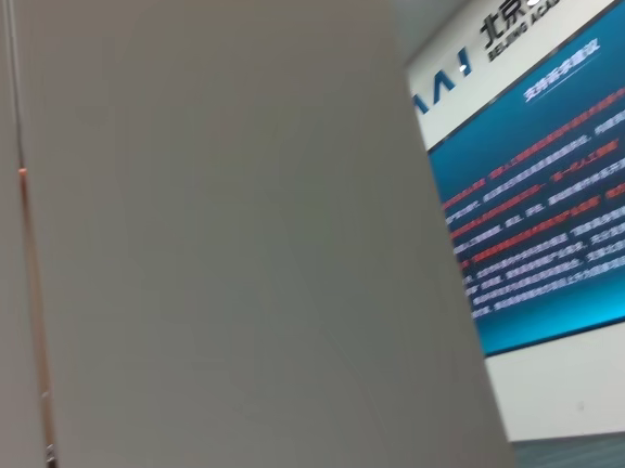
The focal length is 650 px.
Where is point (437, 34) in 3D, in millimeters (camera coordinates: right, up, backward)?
(1322, 2113, -6914)

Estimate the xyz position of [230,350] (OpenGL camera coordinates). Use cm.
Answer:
(-6.0, -8.6, -48.7)

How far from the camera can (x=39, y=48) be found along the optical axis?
471 millimetres

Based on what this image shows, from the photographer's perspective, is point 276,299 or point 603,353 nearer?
point 276,299

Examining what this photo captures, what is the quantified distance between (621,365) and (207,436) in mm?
5638

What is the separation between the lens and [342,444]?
517 mm

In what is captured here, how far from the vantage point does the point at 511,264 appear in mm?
6552

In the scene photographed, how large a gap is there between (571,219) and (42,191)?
19.854ft

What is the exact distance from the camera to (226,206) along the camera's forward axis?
0.519 meters

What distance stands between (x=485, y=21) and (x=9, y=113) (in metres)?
6.544

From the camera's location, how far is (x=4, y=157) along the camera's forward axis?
0.440m

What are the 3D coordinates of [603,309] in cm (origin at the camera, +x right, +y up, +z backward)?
(246.9, -63.9, -555.2)

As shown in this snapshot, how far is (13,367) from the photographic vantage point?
0.411 meters

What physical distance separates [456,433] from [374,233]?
19.2 cm

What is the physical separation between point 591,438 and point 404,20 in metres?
4.291

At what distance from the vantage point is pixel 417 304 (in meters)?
0.600

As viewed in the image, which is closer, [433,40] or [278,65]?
[278,65]

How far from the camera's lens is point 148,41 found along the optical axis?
20.49 inches

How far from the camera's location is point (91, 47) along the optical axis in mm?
493

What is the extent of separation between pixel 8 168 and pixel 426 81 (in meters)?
7.091

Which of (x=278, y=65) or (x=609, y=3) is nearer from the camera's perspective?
(x=278, y=65)
